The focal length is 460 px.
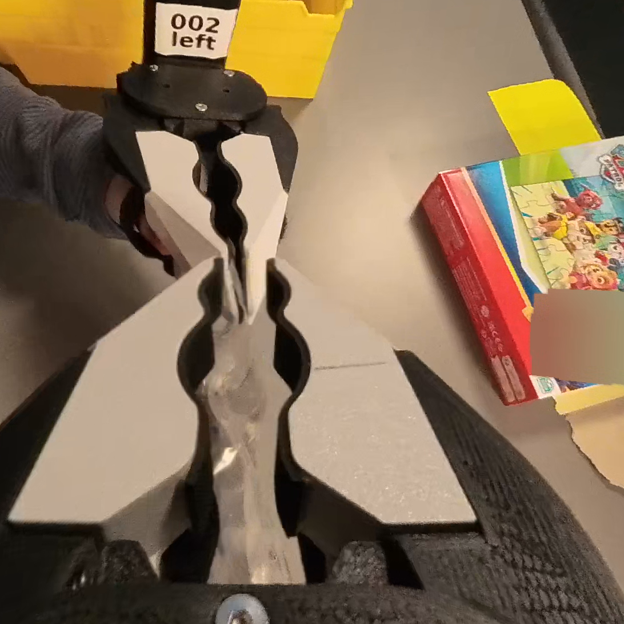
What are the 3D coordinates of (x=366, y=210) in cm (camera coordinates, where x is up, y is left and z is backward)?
(8.7, -4.1, -40.0)

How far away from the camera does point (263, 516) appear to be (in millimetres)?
299

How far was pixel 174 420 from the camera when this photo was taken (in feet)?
0.254

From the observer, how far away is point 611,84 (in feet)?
1.605

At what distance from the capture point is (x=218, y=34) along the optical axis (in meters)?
0.224

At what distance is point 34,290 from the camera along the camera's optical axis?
1.077 ft

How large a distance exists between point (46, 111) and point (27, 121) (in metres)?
0.015

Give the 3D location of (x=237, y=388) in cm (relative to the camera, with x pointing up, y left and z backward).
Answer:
(-3.0, 3.2, -18.2)

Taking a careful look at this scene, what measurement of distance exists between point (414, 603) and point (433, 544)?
0.012 meters

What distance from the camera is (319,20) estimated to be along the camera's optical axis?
34.4 cm

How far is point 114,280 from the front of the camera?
342 mm

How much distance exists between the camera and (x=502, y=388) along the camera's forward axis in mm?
360

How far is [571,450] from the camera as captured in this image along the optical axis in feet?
1.180

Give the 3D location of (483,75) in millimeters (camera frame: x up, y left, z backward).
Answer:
(229, -158, -470)
